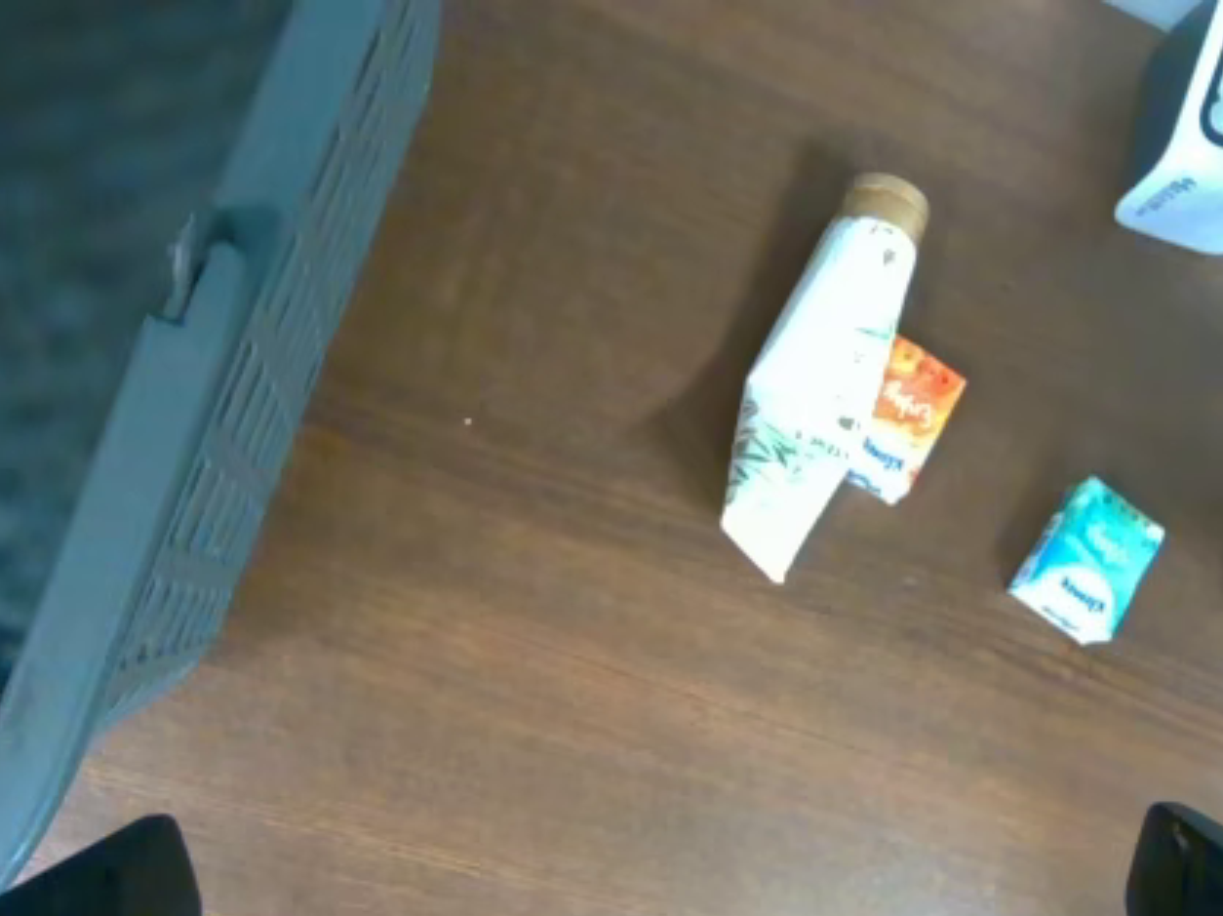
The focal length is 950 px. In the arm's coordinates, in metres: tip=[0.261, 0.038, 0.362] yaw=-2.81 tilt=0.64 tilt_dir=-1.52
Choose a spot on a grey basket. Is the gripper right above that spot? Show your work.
Grey basket: pixel (7, 443)
Where the gripper would land: (506, 713)
Error right in the image ≈ -0.222 m
Error up in the image ≈ 0.116 m
Image right, in the arm's axes = (cos(yaw), sin(yaw)) = (cos(-2.81), sin(-2.81)) = (-0.946, -0.326)
Image up, in the arm's axes = (-sin(yaw), cos(yaw)) = (0.326, -0.946)
Move = error right · image right + error up · image up = -0.222 · (-0.946, -0.326) + 0.116 · (0.326, -0.946) = (0.248, -0.037) m
New position = tip + move = (0.261, 0.038) + (0.248, -0.037) = (0.509, 0.001) m
Length of the move = √(0.248² + (-0.037)²) = 0.251 m
Lined up (within 0.02 m)? 0.251 ≥ 0.02, so no
